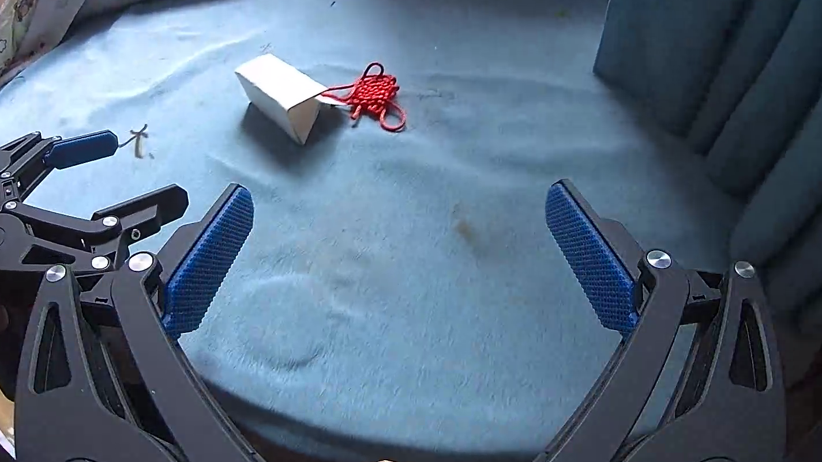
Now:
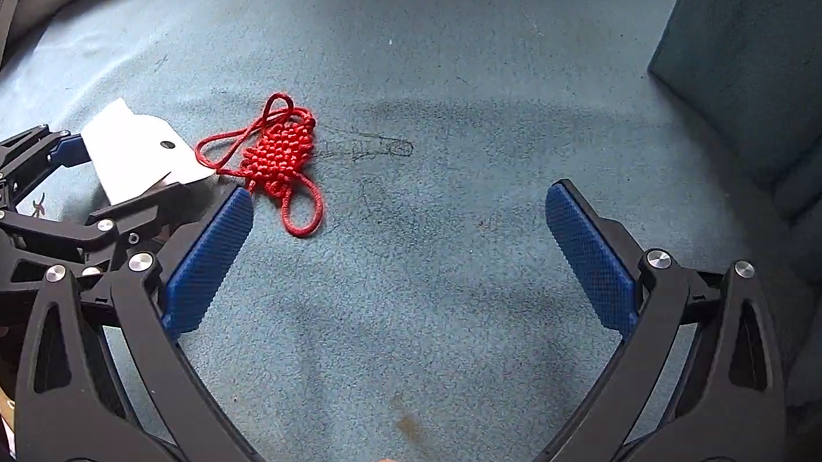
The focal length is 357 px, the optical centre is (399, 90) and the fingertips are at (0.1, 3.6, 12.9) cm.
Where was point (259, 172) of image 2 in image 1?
[364, 100]
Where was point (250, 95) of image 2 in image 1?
[346, 67]
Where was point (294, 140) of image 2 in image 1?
[385, 86]
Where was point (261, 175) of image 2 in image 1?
[365, 102]
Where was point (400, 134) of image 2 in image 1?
[446, 89]
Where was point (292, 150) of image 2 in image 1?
[384, 90]
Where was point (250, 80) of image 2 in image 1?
[343, 60]
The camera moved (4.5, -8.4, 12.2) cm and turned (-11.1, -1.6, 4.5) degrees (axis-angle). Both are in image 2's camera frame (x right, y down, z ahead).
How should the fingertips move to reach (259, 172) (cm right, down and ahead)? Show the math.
Match in image 1: (364, 100)
Lens distortion: small
With the camera's turn undone = (364, 100) rotated by (11.1, 1.6, -4.5) degrees = (372, 33)
Parallax in y = 33 - 172 = -139 px
Pixels from centre = 33 - 90 = -57 px
Depth = (focal length * move down - pixels from centre * move ahead) / parallax = (357 * (-8.4) - (-57) * 12.2) / (-139) = (-2998.8 - (-695.4)) / (-139) = -2303.4 / (-139) = 16.6 cm
Right of the camera: about -7.0 cm
Down from the camera: about 4.1 cm
Offset = (right, down, depth) - fingertips = (-7.0, 4.1, 16.6) - (0.1, 3.6, 12.9) = (-7.1, 0.5, 3.7) cm
If I closed now, would that point be between the fingertips? no
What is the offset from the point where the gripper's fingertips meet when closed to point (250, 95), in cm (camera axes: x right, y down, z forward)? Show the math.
Match in image 1: (346, 67)
Lens distortion: too large to triangulate
Depth by eye: about 20.1 cm
Right of the camera: about -8.9 cm
Down from the camera: about 0.3 cm
Offset = (right, down, depth) - fingertips = (-8.9, 0.3, 20.1) - (0.1, 3.6, 12.9) = (-9.0, -3.3, 7.2) cm
If I closed now, would that point be between the fingertips? no
